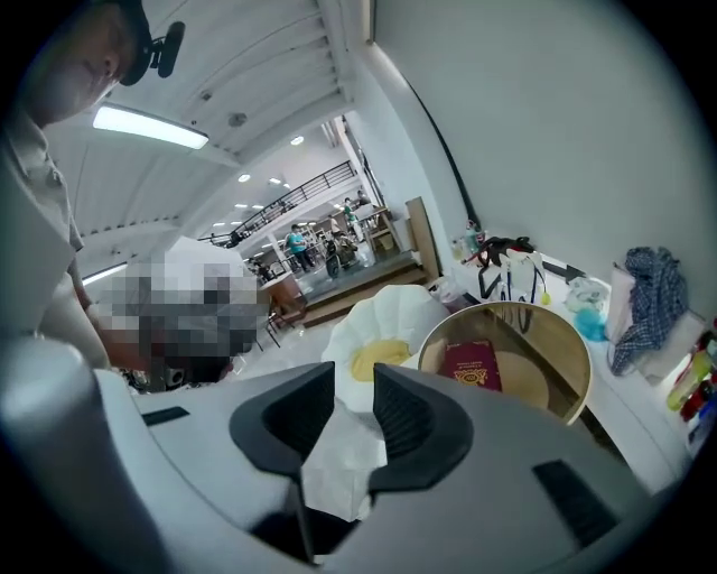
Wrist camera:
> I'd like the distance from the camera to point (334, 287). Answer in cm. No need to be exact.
285 cm
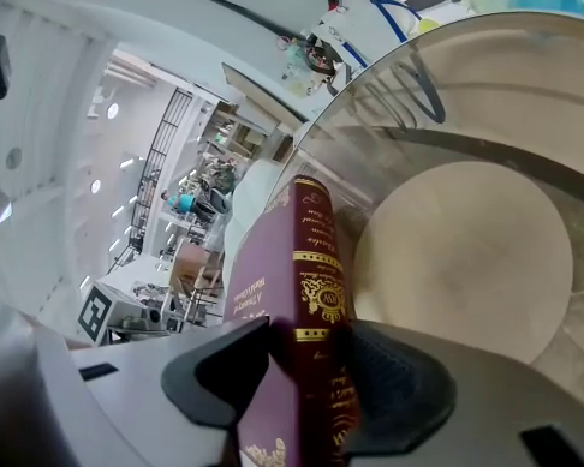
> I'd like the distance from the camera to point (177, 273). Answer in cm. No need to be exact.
228 cm
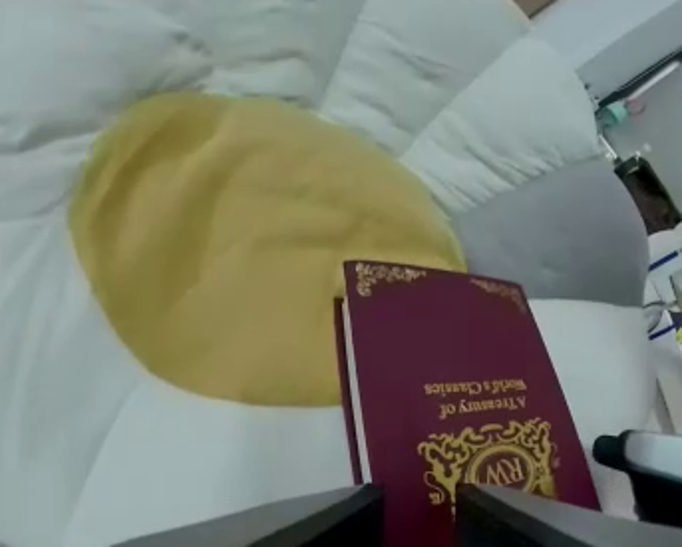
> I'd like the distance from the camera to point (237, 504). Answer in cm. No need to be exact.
14 cm
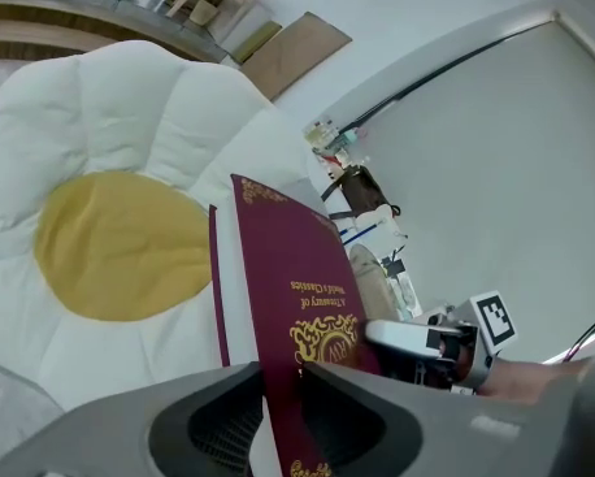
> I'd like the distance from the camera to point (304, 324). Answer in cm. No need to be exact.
13 cm
